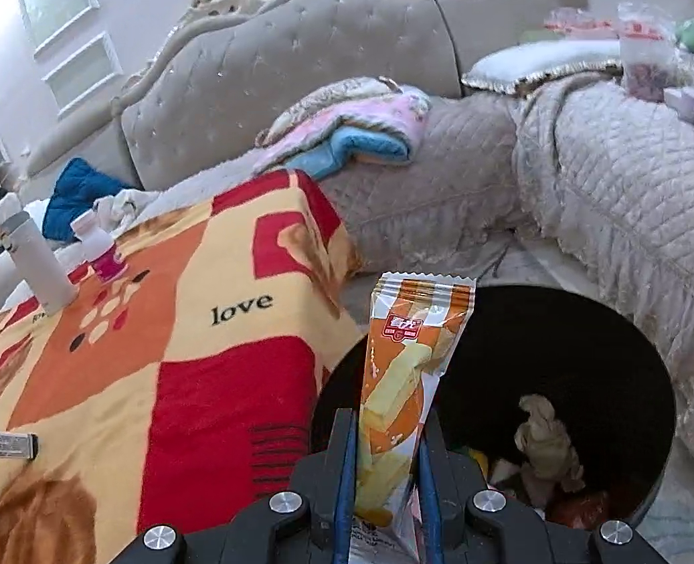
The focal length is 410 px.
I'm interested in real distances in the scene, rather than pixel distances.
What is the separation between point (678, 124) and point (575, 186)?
12.22 inches

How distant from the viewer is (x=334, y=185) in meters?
1.114

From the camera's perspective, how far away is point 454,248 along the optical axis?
4.013ft

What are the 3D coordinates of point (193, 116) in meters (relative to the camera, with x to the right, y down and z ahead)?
(-0.657, -0.710, 1.579)

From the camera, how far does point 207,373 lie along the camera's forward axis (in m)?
0.265

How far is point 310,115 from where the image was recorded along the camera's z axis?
3.856ft

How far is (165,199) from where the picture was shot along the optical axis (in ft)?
4.659

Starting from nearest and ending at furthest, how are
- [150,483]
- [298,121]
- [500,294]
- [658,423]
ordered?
[658,423]
[150,483]
[500,294]
[298,121]

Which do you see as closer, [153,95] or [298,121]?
[298,121]

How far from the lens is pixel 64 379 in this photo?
0.349 metres

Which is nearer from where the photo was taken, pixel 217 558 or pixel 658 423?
pixel 217 558

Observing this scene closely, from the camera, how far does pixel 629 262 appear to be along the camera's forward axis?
26.00 inches

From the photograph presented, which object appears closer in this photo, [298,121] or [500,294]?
[500,294]

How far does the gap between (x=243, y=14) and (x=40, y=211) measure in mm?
1401

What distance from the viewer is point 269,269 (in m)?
0.371

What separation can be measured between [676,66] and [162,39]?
205.9 cm

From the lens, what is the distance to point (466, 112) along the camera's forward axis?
1.131m

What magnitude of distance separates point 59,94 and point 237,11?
1103 mm

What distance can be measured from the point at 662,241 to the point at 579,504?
0.502 meters

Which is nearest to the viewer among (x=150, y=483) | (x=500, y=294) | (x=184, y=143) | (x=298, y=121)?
(x=150, y=483)

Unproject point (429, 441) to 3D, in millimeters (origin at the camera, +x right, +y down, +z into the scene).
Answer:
(21, 41, 98)

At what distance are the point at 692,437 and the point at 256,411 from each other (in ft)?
2.174

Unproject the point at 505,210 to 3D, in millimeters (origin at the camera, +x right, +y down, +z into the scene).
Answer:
(472, -222, 1168)
